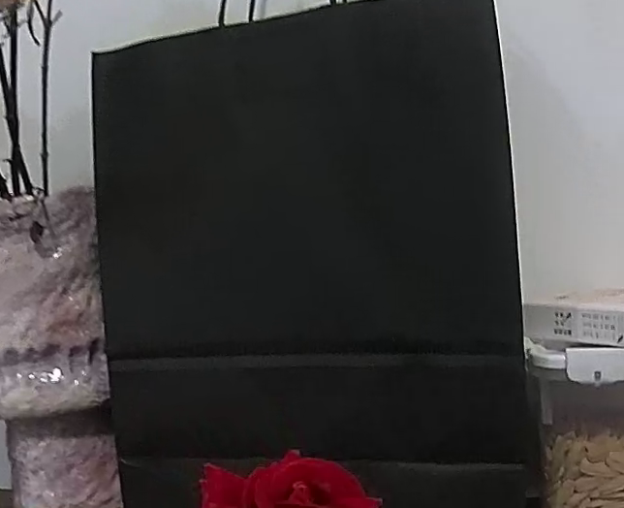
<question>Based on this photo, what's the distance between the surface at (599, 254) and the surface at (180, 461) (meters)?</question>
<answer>0.313 m</answer>
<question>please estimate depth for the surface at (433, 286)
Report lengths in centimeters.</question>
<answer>38.3 cm</answer>
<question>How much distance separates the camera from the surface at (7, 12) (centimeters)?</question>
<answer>38.7 cm</answer>
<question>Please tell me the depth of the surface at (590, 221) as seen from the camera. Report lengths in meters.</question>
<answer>0.470 m</answer>
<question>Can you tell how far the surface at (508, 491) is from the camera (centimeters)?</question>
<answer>37.8 cm</answer>
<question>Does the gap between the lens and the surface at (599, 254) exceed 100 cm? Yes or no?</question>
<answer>no</answer>
